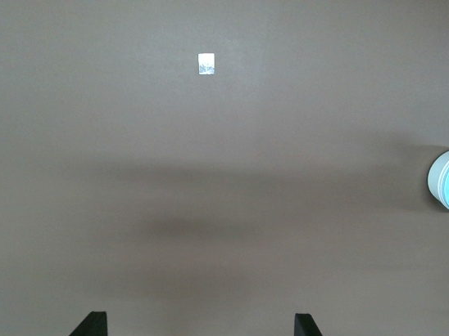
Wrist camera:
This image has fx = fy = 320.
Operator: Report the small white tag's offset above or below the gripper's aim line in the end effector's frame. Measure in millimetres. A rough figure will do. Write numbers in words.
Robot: up: two hundred forty-six millimetres
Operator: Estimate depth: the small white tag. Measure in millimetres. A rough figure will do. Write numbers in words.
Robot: four hundred ninety-eight millimetres
